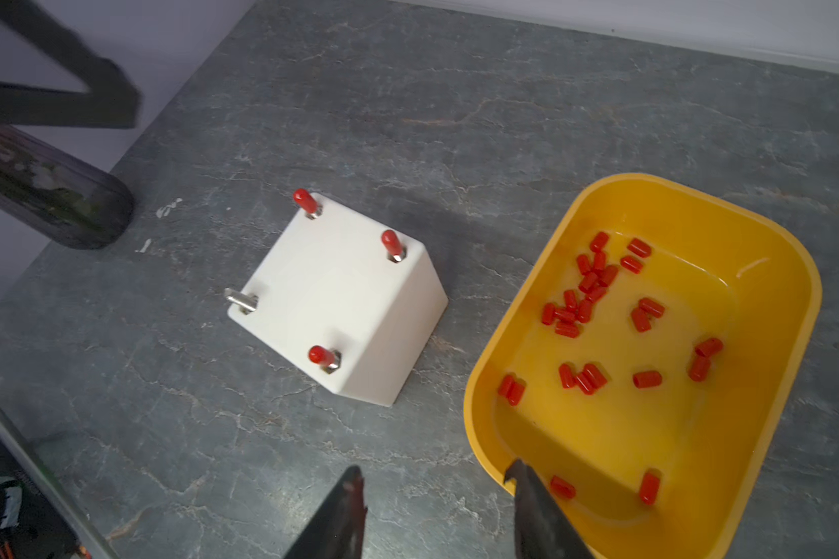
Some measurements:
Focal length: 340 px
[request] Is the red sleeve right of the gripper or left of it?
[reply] left
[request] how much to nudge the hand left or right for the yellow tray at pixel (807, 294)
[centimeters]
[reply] right 24.4 cm
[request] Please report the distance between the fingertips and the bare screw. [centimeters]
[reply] 20.0 cm
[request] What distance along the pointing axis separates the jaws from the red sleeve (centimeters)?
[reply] 14.7 cm
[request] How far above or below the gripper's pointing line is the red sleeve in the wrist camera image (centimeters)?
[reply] up 1.8 cm
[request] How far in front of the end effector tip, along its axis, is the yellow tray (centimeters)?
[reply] 14.0 cm
